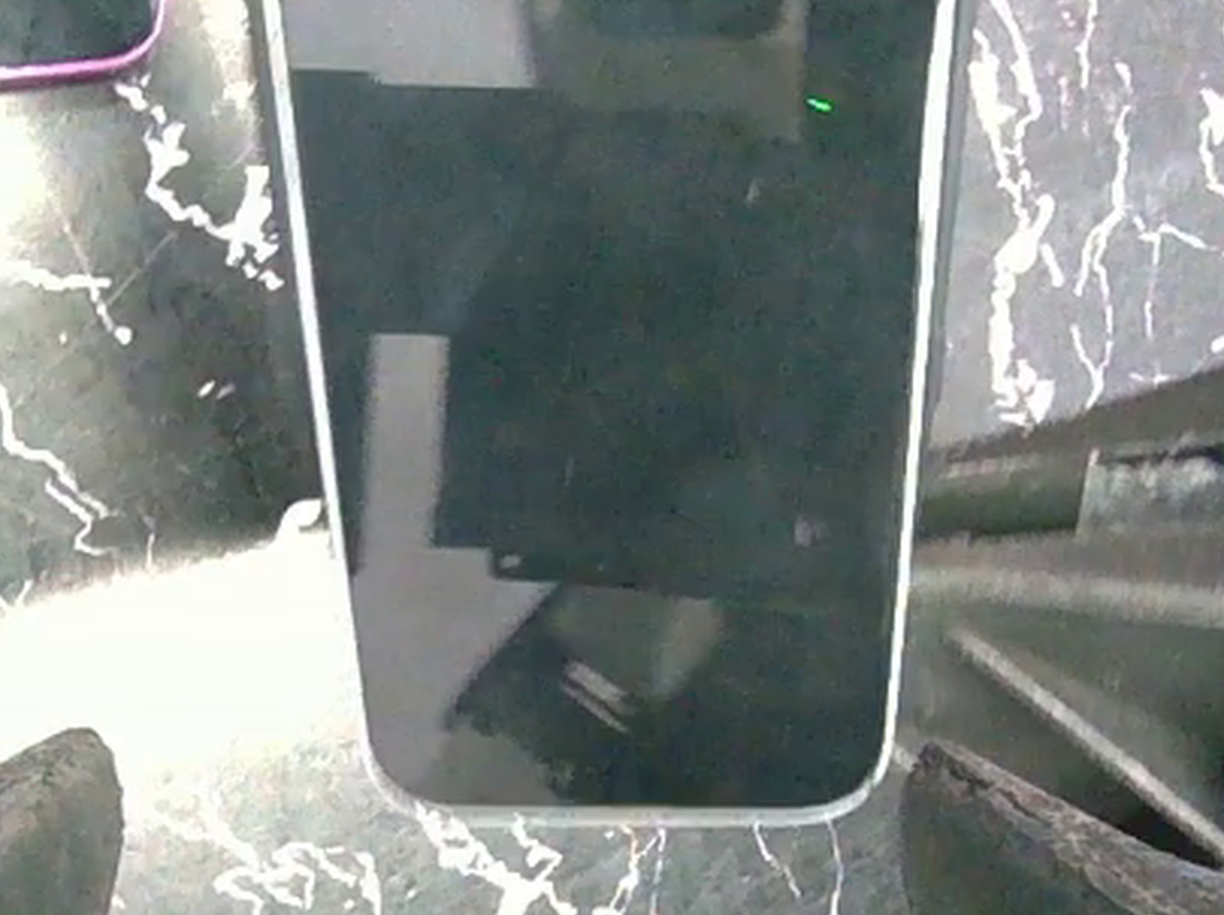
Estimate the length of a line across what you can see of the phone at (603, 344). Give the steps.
True span ≈ 6.9 cm
Edge pixels: (303, 344), (935, 344)
Span in pixels = 935 - 303 = 632 px
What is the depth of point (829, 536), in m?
0.15
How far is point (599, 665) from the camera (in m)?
0.16
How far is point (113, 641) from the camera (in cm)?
24.5
